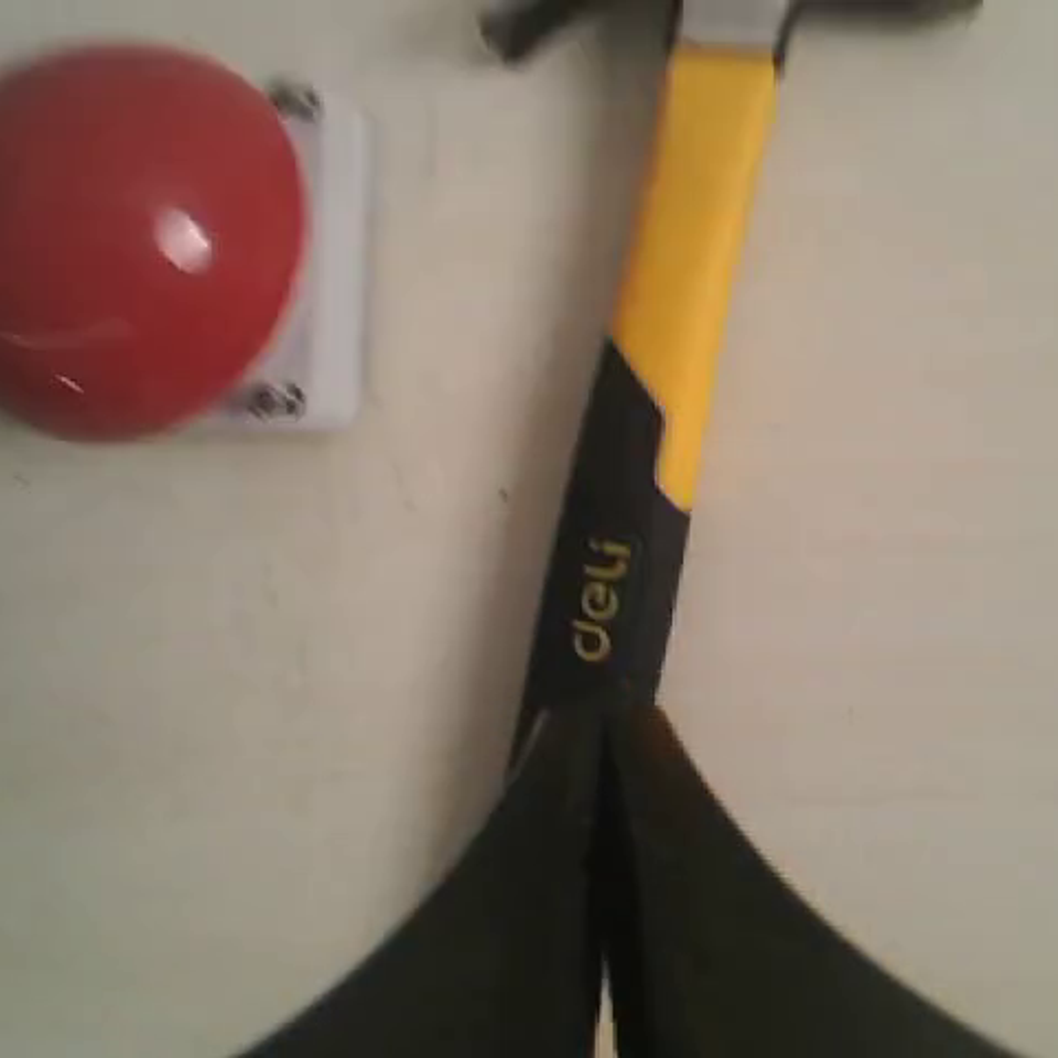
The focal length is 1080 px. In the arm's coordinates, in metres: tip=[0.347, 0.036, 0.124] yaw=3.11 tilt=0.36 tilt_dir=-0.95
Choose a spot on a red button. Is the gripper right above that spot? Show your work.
Red button: pixel (104, 241)
Going straight down, the gripper lands at: (720, 585)
Error right in the image: about -0.125 m
Error up in the image: about 0.074 m
Image right, in the arm's axes = (cos(yaw), sin(yaw)) = (cos(3.11), sin(3.11)) = (-1.000, 0.032)
Image up, in the arm's axes = (-sin(yaw), cos(yaw)) = (-0.032, -1.000)
Move = error right * image right + error up * image up = -0.125 * (-1.000, 0.032) + 0.074 * (-0.032, -1.000) = (0.123, -0.078) m
Goal = tip + move = (0.347, 0.036) + (0.123, -0.078) = (0.470, -0.042) m
Length of the move = sqrt(0.123^2 + (-0.078)^2) = 0.146 m
Lined up (within 0.02 m)? 0.146 >= 0.02, so no
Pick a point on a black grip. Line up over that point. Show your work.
Black grip: pixel (609, 598)
Going straight down, the gripper lands at: (720, 585)
Error right in the image: about -0.023 m
Error up in the image: about 0.000 m
Image right, in the arm's axes = (cos(yaw), sin(yaw)) = (cos(3.11), sin(3.11)) = (-1.000, 0.032)
Image up, in the arm's axes = (-sin(yaw), cos(yaw)) = (-0.032, -1.000)
Move = error right * image right + error up * image up = -0.023 * (-1.000, 0.032) + 0.000 * (-0.032, -1.000) = (0.023, -0.001) m
Goal = tip + move = (0.347, 0.036) + (0.023, -0.001) = (0.370, 0.035) m
Length of the move = sqrt(0.023^2 + (-0.001)^2) = 0.023 m
Lined up to begin with (within 0.02 m)? 0.023 >= 0.02, so no
